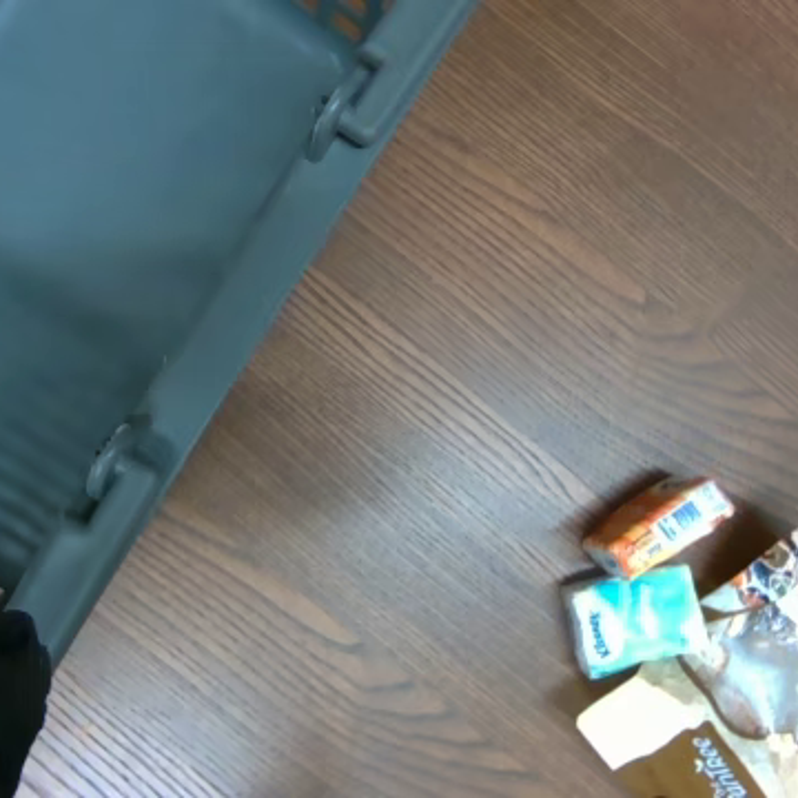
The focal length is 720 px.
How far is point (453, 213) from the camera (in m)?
0.456
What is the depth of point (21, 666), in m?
0.088
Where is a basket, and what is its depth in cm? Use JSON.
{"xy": [25, 187], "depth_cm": 40.7}
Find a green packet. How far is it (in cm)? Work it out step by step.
Location: (635, 617)
Opposite edges: (574, 634), (697, 603)
Span in the image = sqrt((697 - 574)**2 + (634 - 603)**2) = 127 px
Physical span ~ 7.6 cm
Depth = focal length * physical span / span in the image = 720 * 7.6 / 127 = 43.1 cm
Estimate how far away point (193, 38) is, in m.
0.420
